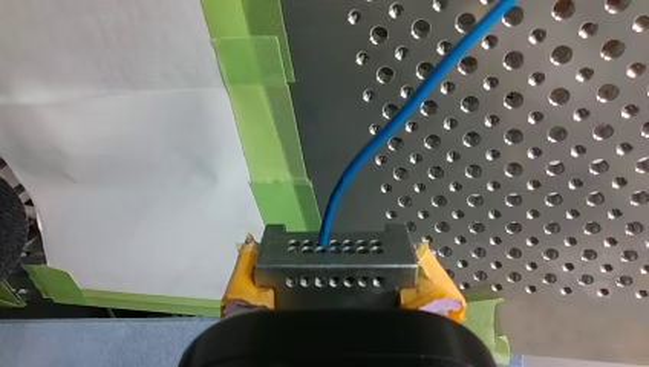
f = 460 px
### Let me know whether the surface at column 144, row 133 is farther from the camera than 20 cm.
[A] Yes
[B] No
A

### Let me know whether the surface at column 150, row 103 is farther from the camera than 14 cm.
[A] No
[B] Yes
B

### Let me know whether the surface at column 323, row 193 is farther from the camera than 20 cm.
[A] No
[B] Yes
B

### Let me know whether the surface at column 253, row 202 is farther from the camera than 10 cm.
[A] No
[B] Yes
B

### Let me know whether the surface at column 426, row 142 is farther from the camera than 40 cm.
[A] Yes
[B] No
B

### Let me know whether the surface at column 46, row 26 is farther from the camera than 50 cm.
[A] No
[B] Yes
A

